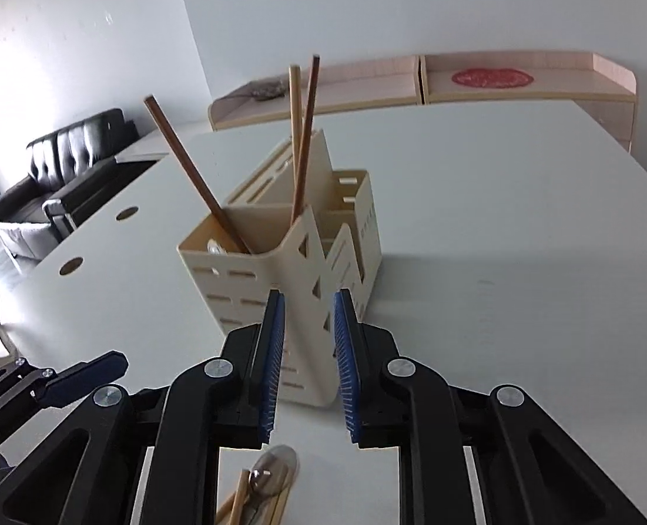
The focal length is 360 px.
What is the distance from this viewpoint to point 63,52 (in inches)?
68.96

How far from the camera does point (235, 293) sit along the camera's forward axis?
21.9cm

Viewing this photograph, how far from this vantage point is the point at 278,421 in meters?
0.287

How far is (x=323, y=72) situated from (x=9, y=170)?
359.2 centimetres

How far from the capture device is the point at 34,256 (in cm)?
196.4

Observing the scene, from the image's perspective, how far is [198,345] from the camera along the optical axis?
37.2cm

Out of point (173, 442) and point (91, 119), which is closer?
point (173, 442)

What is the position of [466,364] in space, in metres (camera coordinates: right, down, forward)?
(0.124, 0.092, 0.291)

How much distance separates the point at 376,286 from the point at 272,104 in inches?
42.89

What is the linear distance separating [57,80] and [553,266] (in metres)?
3.046

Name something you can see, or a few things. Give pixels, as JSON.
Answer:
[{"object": "clear-looking spoon", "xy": [270, 479]}]

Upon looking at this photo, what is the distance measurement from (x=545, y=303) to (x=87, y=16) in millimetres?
2680

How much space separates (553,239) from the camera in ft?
1.242

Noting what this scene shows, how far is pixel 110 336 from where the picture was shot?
0.401 m

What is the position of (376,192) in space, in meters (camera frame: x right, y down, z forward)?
(0.082, -0.107, 0.549)

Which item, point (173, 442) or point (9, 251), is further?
point (9, 251)

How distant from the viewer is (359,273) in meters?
0.331

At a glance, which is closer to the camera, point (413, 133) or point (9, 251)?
point (413, 133)
